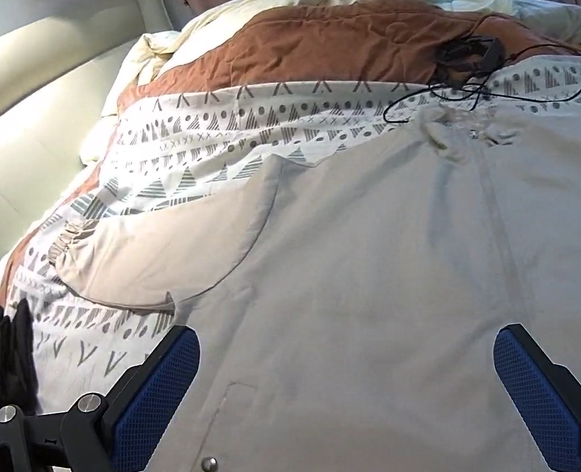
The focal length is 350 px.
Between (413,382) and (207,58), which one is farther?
(207,58)

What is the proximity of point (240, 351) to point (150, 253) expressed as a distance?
30.8cm

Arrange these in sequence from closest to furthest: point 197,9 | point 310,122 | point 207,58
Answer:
point 310,122 < point 207,58 < point 197,9

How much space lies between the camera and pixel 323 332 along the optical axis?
12.08 inches

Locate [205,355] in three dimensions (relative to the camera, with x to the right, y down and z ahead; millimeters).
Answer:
(-88, 119, 329)

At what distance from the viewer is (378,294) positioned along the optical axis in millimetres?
317

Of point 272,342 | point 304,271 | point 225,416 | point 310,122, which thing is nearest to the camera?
point 225,416

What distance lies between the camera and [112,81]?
116.8cm

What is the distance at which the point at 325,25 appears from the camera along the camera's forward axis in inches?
26.20

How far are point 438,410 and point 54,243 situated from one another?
0.74 metres

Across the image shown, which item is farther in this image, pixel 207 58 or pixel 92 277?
pixel 207 58

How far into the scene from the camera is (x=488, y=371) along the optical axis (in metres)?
0.21

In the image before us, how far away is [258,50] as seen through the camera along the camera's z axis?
2.290 ft

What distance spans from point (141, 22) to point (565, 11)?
69.23 inches

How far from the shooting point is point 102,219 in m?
0.69

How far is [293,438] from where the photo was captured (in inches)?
9.18

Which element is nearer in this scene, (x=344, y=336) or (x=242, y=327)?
(x=344, y=336)

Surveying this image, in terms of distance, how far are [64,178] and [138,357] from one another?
0.87m

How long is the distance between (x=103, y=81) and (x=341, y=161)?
1.13 metres

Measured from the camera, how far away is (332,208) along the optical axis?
0.45 m

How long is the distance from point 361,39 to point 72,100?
1.00 metres

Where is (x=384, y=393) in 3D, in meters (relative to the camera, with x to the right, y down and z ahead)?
(0.068, 0.120, 0.237)

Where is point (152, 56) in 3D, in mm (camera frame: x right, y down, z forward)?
(-519, -627, 1066)
